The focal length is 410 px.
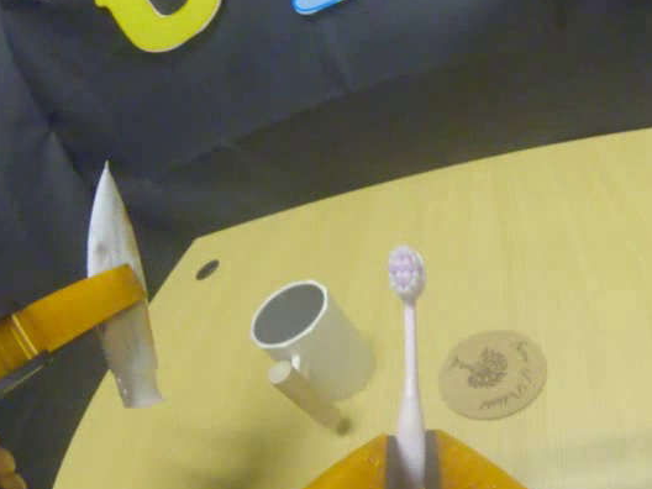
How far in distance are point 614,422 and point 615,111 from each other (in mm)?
476

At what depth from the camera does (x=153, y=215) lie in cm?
88.7

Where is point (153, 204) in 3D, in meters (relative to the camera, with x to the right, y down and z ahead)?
(-0.406, -0.109, 0.859)

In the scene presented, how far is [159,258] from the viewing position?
92.9 cm

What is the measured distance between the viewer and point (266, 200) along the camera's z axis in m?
0.761

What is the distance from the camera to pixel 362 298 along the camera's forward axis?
0.448 meters

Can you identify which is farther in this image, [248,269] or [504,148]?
[248,269]

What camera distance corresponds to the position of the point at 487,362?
0.942 ft

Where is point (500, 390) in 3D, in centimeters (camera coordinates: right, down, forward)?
(12.9, 12.7, 25.9)

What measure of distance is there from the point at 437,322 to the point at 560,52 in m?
0.429

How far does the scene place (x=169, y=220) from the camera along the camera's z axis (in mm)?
882

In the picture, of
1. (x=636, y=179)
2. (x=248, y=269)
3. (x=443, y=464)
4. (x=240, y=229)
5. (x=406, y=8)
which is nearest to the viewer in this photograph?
(x=443, y=464)

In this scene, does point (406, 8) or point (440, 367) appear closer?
point (440, 367)

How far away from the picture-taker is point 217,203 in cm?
80.2

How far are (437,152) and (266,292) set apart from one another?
354mm

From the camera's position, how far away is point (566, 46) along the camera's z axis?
0.387 metres

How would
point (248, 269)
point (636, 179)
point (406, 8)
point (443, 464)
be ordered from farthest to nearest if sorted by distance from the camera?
1. point (248, 269)
2. point (406, 8)
3. point (636, 179)
4. point (443, 464)

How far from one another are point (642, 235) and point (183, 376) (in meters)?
0.603

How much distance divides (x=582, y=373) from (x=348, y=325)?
19.5 cm

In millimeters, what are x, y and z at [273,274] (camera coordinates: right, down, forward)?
(-81, 51, 598)

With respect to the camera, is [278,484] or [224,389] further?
[224,389]

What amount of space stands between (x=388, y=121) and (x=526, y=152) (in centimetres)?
22.6

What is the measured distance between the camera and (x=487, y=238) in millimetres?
430
